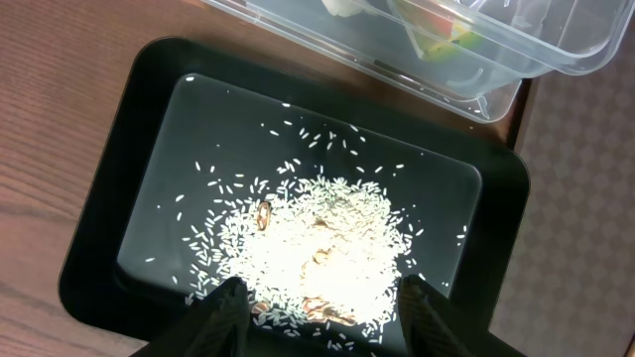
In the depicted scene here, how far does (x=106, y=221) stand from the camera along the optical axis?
21.5cm

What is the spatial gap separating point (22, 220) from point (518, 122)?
0.38 metres

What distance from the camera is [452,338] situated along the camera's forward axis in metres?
0.06

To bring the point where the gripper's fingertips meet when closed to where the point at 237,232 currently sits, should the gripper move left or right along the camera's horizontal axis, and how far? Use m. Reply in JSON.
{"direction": "left", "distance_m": 0.060}

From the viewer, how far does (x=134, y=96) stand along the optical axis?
0.20 meters

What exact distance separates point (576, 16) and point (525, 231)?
0.15m

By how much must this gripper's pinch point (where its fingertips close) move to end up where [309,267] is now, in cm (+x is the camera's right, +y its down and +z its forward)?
(-0.7, 3.2, 14.5)

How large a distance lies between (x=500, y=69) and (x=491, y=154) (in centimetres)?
6.1

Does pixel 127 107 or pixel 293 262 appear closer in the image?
pixel 127 107

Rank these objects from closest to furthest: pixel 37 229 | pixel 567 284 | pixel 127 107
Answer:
pixel 127 107, pixel 37 229, pixel 567 284

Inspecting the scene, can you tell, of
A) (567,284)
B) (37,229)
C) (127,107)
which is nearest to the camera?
(127,107)

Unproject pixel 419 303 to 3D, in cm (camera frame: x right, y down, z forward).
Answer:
(2.3, 2.9, 7.4)

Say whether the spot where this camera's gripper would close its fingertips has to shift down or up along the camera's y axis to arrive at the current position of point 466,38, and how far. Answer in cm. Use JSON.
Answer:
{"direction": "up", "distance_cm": 10.8}

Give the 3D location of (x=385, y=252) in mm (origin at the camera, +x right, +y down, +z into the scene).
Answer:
(50, 56, 245)

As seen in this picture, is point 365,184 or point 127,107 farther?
point 365,184

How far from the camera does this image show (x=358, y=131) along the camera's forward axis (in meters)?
0.25

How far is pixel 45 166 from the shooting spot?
233 mm

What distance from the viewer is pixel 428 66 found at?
234mm

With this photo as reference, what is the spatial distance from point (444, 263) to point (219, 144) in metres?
0.19

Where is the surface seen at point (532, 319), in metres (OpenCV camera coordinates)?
(0.169, 0.112, 0.253)

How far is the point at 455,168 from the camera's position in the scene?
25.2cm

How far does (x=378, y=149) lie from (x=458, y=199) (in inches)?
2.96

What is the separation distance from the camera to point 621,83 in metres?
0.26

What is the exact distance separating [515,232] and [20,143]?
35.7 cm

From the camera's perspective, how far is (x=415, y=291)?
81 mm

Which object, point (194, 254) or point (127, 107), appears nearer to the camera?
point (127, 107)

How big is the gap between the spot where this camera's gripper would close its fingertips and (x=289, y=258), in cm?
14.8
